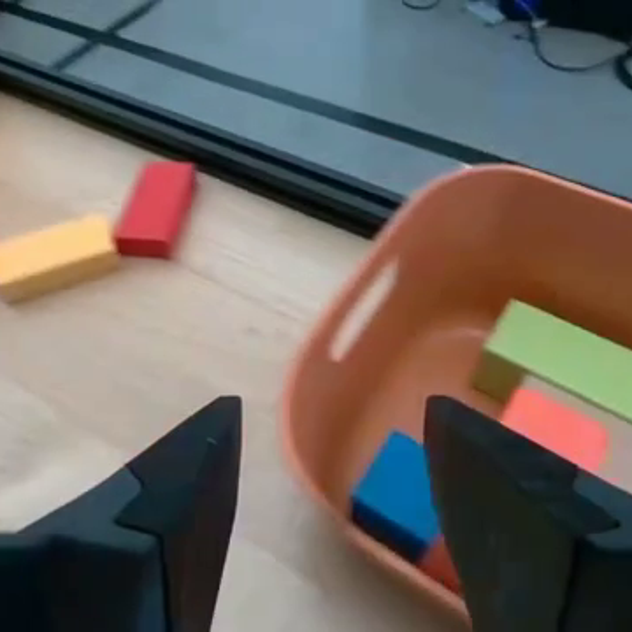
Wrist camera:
Turn this picture upside down. Is the red block at (157,211) then on the left or right of the green block at (539,344)? right
Which side of the green block at (539,344) would I tap, right or left as seen in the image, to move it farther from the red block at (157,211)? left
If you slide a sheet of paper down over the printed photo from its top edge, which of the red block at (157,211) or the green block at (539,344) gets hidden first? the red block
